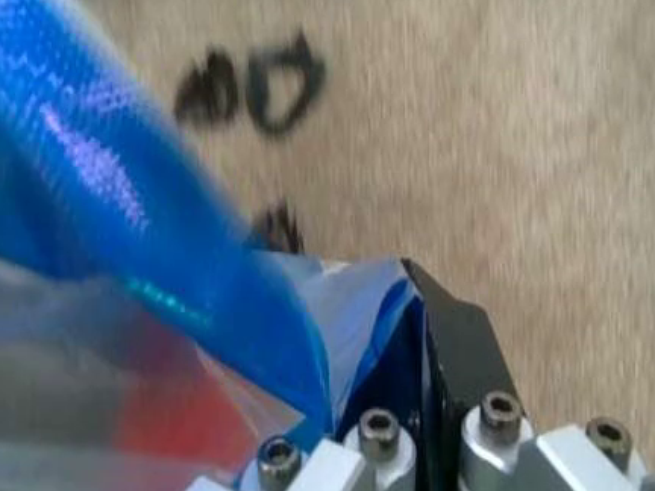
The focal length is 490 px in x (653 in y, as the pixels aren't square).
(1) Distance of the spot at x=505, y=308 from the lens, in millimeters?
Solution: 308 millimeters
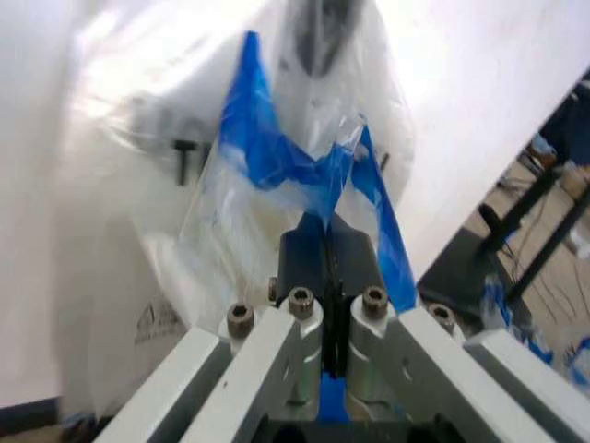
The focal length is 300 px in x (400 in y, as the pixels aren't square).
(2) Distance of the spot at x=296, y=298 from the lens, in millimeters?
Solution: 95 millimeters
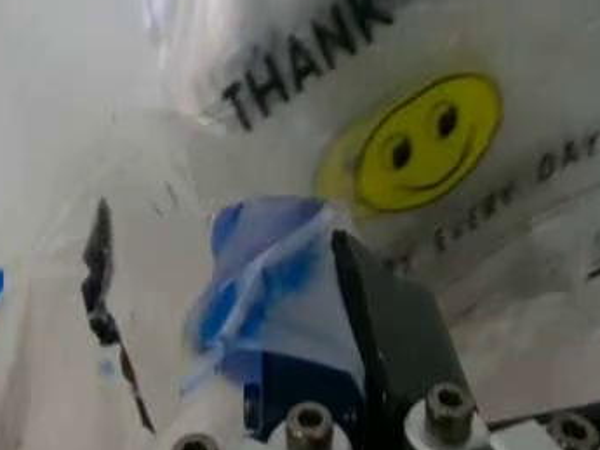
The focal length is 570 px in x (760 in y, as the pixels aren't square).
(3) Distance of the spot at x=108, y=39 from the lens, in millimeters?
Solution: 484 millimeters
